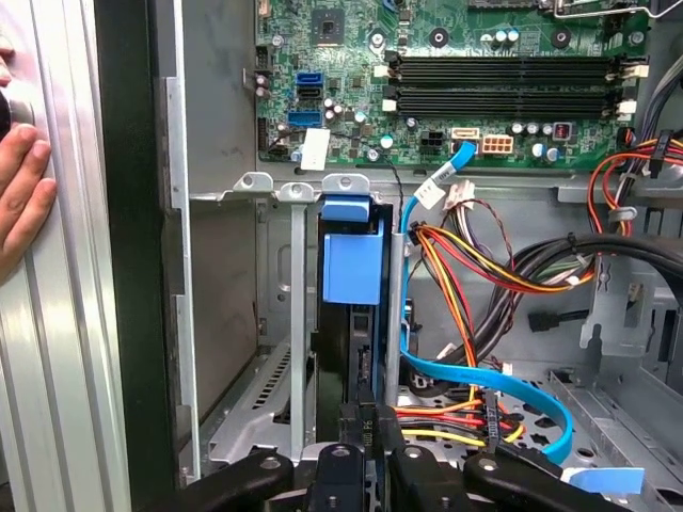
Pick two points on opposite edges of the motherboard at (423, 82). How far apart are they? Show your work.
Actual size ≈ 23.3 cm
Opposite edges: (253, 78), (636, 87)
Size in the image = √((636 - 253)² + (87 - 78)²) = 383 px
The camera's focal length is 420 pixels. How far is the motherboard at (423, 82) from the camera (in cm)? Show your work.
Distance = focal length · actual size / size in the image = 420 · 23.3 / 383 = 25.6 cm
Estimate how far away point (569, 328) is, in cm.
30.5
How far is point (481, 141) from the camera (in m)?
0.27
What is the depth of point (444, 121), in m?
0.27
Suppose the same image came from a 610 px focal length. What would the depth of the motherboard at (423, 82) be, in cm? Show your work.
Distance = focal length · actual size / size in the image = 610 · 23.3 / 383 = 37.1 cm
